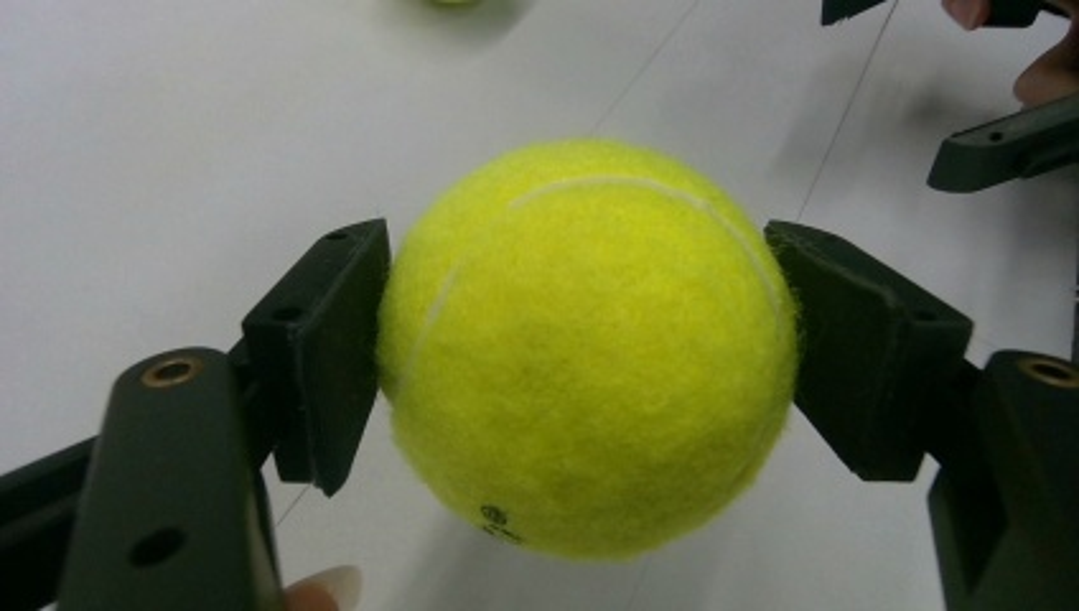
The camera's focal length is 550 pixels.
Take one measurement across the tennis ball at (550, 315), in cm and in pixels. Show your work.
Real span ~ 5.2 cm
Endpoints: (438, 203), (733, 498)
Apparent span = sqrt((733 - 438)**2 + (498 - 203)**2) = 417 px
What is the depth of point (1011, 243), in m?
0.230
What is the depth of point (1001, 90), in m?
0.285
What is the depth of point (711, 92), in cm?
25.9
